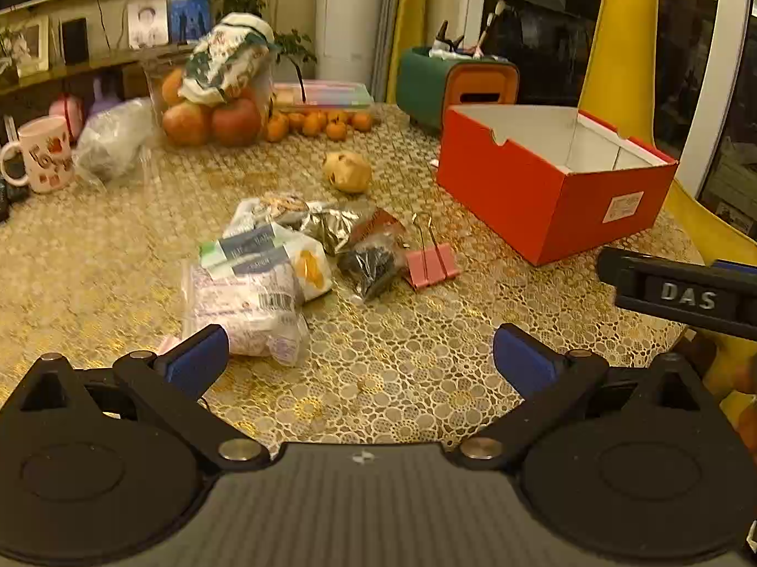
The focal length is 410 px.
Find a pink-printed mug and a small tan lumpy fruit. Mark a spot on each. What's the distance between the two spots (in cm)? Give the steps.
Pink-printed mug: at (44, 155), depth ≈ 45.2 cm
Small tan lumpy fruit: at (347, 172), depth ≈ 48.4 cm
Gap in the image plane ≈ 43.5 cm
Depth gap = 48.4 − 45.2 = 3.2 cm
Straight-line distance = √(gap in the image plane² + depth gap²) = √(43.5² + 3.2²) = 43.6 cm
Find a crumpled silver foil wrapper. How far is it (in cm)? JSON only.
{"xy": [333, 224], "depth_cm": 38.7}
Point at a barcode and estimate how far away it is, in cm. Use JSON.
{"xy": [276, 301], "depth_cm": 27.6}
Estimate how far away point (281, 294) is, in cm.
28.1
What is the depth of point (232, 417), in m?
0.248
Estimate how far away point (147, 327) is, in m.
0.306
